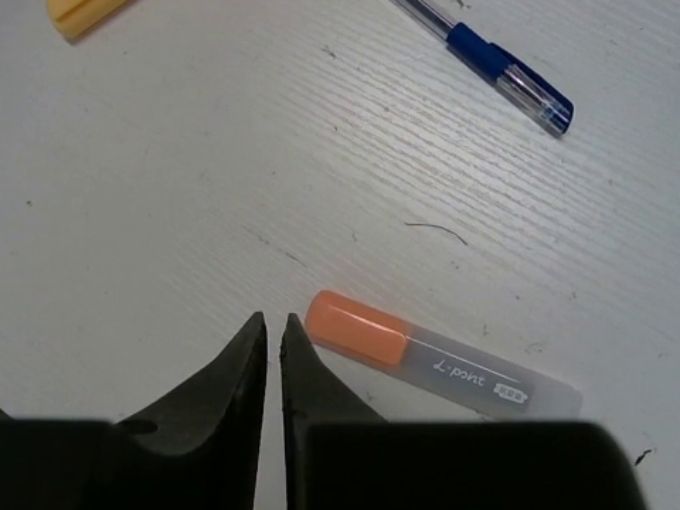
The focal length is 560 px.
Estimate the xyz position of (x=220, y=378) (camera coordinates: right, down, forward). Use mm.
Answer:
(-21, 22, 97)

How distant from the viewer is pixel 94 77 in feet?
0.931

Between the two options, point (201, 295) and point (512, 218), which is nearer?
point (512, 218)

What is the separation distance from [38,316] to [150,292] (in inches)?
2.63

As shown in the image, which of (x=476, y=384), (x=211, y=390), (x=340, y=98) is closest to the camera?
(x=211, y=390)

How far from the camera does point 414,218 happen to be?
253mm

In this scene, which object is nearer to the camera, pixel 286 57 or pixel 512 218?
pixel 512 218

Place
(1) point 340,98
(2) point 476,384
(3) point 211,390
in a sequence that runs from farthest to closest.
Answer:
(1) point 340,98
(2) point 476,384
(3) point 211,390

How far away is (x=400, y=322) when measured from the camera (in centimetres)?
24.2

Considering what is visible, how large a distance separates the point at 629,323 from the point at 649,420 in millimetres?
40

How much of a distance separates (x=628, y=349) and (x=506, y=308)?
5.0cm

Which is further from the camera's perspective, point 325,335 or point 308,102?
point 308,102

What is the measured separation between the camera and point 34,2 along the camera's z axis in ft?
0.960

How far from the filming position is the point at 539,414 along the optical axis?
9.20 inches

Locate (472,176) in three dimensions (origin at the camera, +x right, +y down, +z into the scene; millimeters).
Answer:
(58, -34, 249)

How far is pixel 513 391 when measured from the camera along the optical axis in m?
0.229

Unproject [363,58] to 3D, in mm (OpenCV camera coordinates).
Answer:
(10, -91, 261)

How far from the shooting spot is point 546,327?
0.790ft

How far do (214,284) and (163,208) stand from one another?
4.7 centimetres

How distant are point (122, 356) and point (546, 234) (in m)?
0.208

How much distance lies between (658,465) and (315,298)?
0.509 ft

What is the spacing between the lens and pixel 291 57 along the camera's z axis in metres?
0.267

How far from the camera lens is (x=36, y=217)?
285 millimetres
